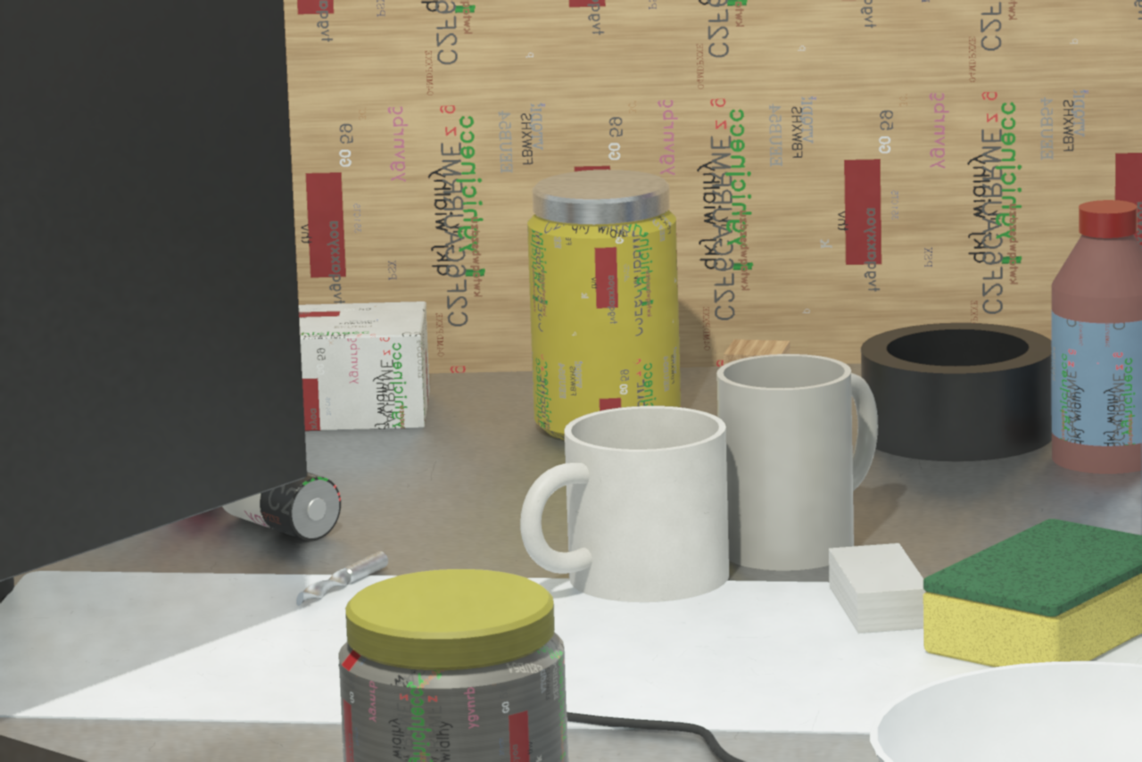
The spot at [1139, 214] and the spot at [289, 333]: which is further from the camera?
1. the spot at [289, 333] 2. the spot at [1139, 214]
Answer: 2
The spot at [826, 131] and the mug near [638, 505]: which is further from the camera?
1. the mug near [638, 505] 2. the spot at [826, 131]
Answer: 2
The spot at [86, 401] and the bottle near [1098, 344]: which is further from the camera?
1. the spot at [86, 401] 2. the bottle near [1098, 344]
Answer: 2
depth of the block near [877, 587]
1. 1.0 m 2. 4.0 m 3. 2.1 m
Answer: 3
